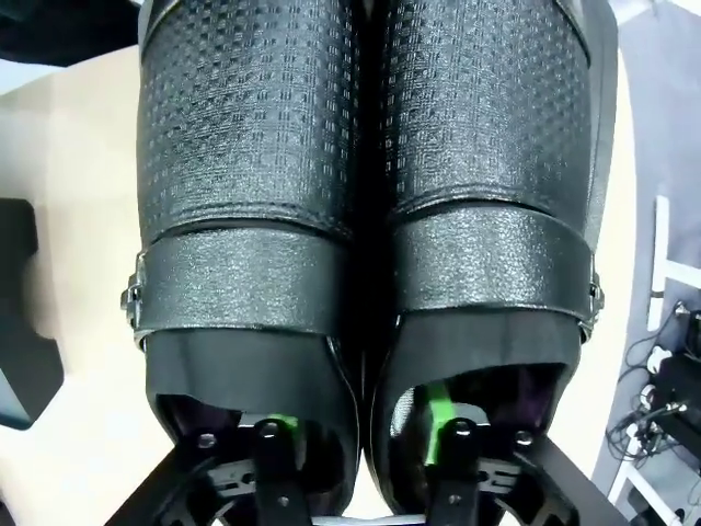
Which lies at a shorter distance from the camera: the spot at pixel (632, 413) or the spot at pixel (486, 213)?
Options: the spot at pixel (486, 213) | the spot at pixel (632, 413)
the spot at pixel (486, 213)
What's the camera depth reading for the spot at pixel (481, 52)?
Options: 63 millimetres | 98 millimetres
98 millimetres
Guess how far the spot at pixel (551, 70) is from the lens.
Options: 101 millimetres | 48 millimetres
101 millimetres
If I'm looking through this camera, how far away is the spot at pixel (94, 87)?
Options: 244 millimetres | 125 millimetres
244 millimetres
Is the spot at pixel (408, 390) less than 40 millimetres out from the lens?
Options: No | Yes
No
Give me the direct distance from the spot at pixel (486, 213) to the spot at pixel (551, 70).
Options: 253 millimetres | 156 millimetres | 59 millimetres | 96 millimetres
59 millimetres
Along the viewing direction, how far away is the spot at pixel (416, 285)?
Options: 94 millimetres | 46 millimetres
94 millimetres
how far apart the spot at pixel (416, 285) and the spot at pixel (408, 390)
Options: 45 millimetres | 25 millimetres
25 millimetres
